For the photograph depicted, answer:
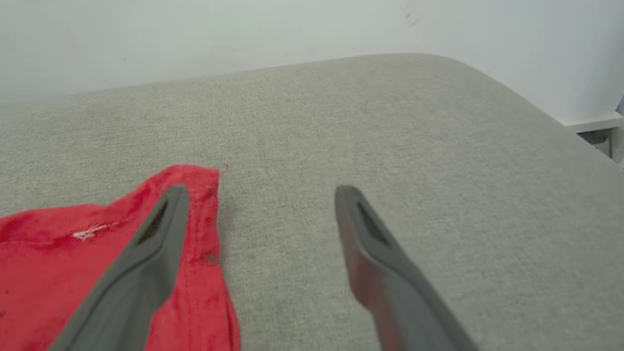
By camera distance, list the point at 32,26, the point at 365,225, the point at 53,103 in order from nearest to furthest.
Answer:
the point at 365,225 → the point at 53,103 → the point at 32,26

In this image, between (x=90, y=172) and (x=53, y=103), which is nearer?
(x=90, y=172)

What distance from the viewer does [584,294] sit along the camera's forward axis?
0.194 m

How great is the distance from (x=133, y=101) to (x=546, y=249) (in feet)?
1.117

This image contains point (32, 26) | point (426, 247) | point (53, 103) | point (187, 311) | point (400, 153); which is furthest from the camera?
point (32, 26)

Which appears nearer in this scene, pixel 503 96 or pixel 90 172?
pixel 90 172

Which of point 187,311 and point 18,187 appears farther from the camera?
point 18,187

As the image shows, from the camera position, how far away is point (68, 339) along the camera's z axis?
2.28 inches

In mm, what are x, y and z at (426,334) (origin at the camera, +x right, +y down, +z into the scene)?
(20, 29, 70)

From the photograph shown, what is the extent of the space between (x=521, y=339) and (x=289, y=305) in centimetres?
10.3

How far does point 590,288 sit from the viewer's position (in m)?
0.197

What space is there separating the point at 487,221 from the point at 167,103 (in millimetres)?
273

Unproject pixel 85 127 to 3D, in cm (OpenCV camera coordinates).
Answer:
(-19.2, -4.1, 28.9)

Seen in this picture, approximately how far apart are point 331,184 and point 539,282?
0.118 meters

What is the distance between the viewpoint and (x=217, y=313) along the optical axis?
159 millimetres

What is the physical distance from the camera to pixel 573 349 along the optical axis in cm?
17.2

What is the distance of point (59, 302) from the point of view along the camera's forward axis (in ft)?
0.525

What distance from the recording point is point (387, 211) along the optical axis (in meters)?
0.225

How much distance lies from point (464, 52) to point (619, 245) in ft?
1.658

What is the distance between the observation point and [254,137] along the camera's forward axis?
0.278 metres

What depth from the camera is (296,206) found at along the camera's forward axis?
223 millimetres

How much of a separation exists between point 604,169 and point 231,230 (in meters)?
0.256

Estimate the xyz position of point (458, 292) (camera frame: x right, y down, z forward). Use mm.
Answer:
(69, 56, 188)
